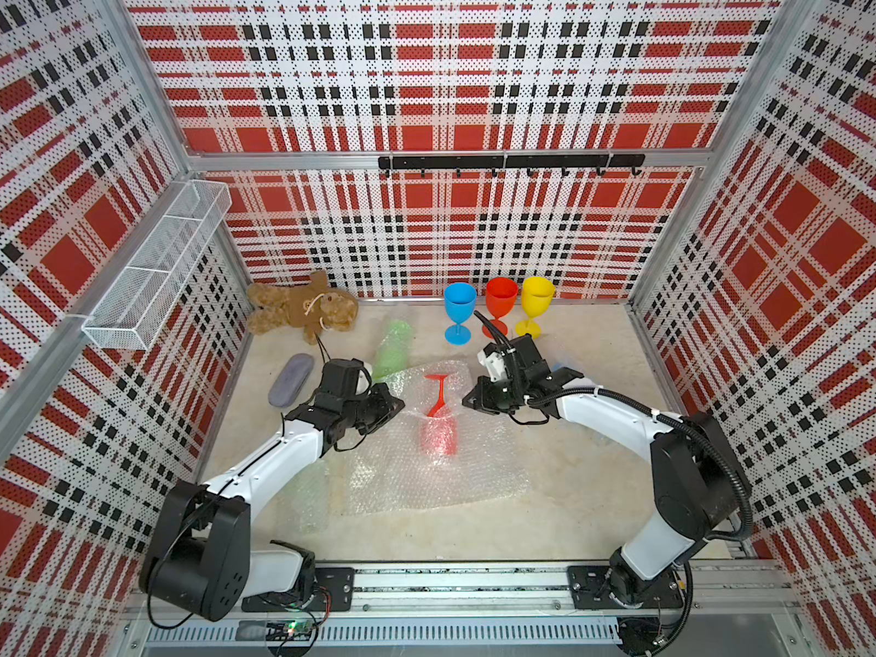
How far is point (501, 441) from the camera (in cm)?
90.3
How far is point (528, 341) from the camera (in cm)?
71.8
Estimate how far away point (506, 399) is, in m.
0.767
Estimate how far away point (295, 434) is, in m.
0.579
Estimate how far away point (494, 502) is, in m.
0.834
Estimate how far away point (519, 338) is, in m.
0.739
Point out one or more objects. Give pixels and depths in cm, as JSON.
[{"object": "blue wine glass", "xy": [457, 334], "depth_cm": 114.6}, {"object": "wrapped pale green glass", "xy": [309, 494], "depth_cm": 78.7}]
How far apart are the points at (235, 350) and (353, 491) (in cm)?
59.5
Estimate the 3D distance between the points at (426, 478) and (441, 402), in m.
0.167
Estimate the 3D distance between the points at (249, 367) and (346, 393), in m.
0.514
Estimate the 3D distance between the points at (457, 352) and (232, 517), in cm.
77.4
